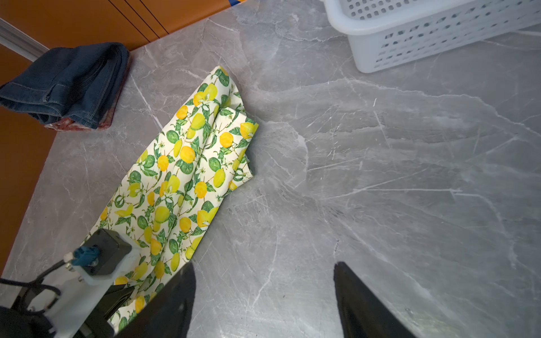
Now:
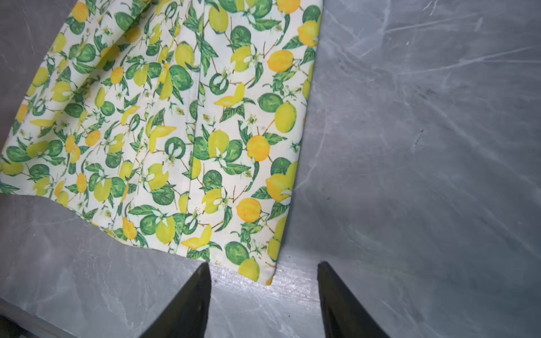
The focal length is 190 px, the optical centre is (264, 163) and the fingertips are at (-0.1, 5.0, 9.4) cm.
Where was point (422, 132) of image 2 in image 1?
[338, 241]
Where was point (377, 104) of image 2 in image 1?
[307, 222]
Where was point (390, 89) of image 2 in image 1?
[315, 211]
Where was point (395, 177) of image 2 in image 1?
[325, 277]
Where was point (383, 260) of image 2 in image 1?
out of view
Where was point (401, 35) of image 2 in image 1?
[317, 173]
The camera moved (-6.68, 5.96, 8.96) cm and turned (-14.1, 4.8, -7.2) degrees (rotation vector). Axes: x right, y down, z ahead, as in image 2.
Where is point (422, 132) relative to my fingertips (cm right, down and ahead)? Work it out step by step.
Match in image 1: (338, 241)
Lens distortion: small
Corrected for the turn = (338, 241) rotated by (14.1, -4.8, 7.2) degrees = (309, 196)
Disparity in x = 309 - 422 = -113 px
Pixels from centre = 309 - 264 = 45 px
Depth = (focal length · move right - pixels from centre · move ahead) / disparity = (190 · (-6.68) - 45 · 8.96) / (-113) = (-1269.2 - 403.2) / (-113) = -1672.4 / (-113) = 14.8 cm
Right of the camera = (x - centre x) · depth / focal length = (422 - 264) · 14.8 / 190 = 12.3 cm
Down from the camera = (y - centre y) · depth / focal length = (132 - 163) · 14.8 / 190 = -2.4 cm
From the fingertips = (right, down, depth) - fingertips = (12.3, -2.4, 14.8) - (-0.1, 5.0, 9.4) = (12.4, -7.4, 5.4) cm
Between the fingers? no
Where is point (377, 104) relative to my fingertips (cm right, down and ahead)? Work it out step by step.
Match in image 1: (307, 222)
Lens distortion: small
Corrected for the turn = (307, 222) rotated by (14.1, -4.8, 7.2) degrees = (285, 177)
Disparity in x = 285 - 377 = -92 px
Pixels from centre = 285 - 264 = 21 px
Depth = (focal length · move right - pixels from centre · move ahead) / disparity = (190 · (-6.68) - 21 · 8.96) / (-92) = (-1269.2 - 188.16) / (-92) = -1457.36 / (-92) = 15.8 cm
Right of the camera ≈ 9.4 cm
Down from the camera ≈ -4.6 cm
From the fingertips = (right, down, depth) - fingertips = (9.4, -4.6, 15.8) - (-0.1, 5.0, 9.4) = (9.5, -9.6, 6.4) cm
Between the fingers? no
